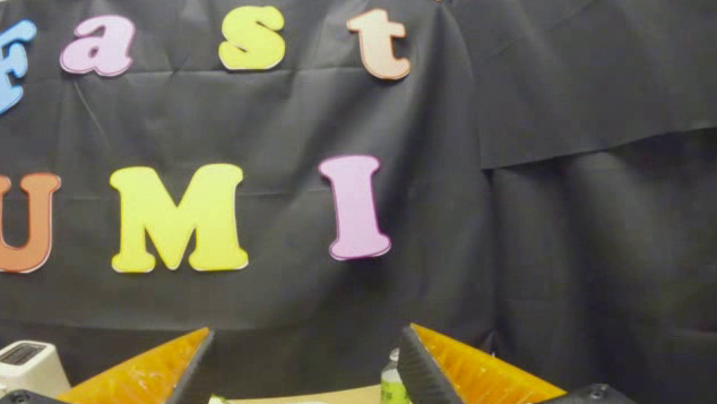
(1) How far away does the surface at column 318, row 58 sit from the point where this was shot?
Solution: roughly 98.3 cm
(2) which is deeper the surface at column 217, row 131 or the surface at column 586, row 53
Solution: the surface at column 217, row 131
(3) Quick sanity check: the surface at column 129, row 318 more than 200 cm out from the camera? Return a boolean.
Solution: false
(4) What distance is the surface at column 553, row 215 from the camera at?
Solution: roughly 81.9 cm
